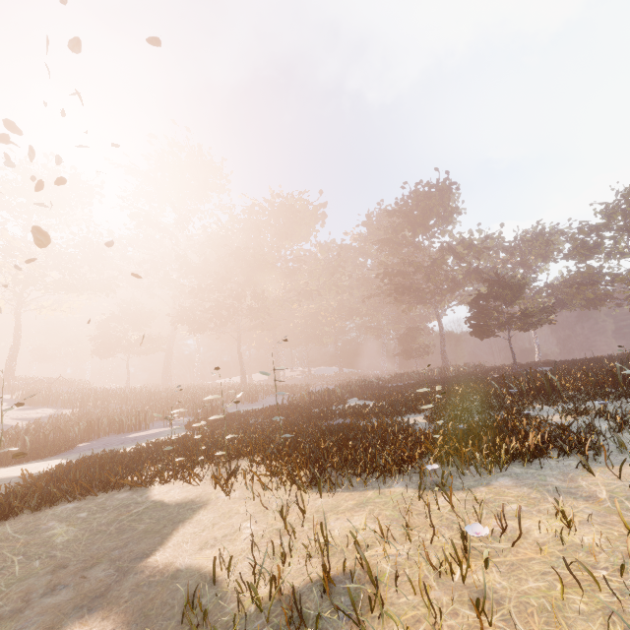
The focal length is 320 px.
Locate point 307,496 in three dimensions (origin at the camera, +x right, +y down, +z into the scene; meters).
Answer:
(-0.12, 3.05, 5.29)

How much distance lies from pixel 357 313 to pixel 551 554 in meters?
68.9

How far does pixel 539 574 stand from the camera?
2771 mm

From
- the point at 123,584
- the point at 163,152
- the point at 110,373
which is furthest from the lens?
the point at 110,373

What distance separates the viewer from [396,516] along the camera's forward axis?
4168 millimetres

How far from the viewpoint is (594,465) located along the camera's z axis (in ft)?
15.4

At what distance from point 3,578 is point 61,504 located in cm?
253

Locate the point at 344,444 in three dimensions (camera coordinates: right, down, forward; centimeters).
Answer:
(65, 291, 707)

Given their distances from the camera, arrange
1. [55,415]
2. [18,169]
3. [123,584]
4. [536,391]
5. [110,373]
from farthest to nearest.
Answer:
[110,373]
[18,169]
[55,415]
[536,391]
[123,584]

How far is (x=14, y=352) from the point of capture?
116 ft

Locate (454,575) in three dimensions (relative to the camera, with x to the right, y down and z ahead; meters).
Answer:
(1.30, 2.44, 2.95)

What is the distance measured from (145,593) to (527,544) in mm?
4229

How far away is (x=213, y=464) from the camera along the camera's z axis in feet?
26.1

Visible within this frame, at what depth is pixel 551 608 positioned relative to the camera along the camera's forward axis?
7.95ft

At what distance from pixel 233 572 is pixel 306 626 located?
1.50m

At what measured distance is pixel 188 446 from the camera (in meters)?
9.48

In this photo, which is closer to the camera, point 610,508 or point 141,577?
point 610,508

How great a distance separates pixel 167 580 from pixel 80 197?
160 ft

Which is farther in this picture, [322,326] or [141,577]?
[322,326]

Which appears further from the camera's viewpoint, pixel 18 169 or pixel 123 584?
pixel 18 169

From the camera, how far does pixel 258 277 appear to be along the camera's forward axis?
5100 cm

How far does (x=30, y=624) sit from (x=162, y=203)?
56.8 metres

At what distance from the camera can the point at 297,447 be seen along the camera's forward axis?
301 inches
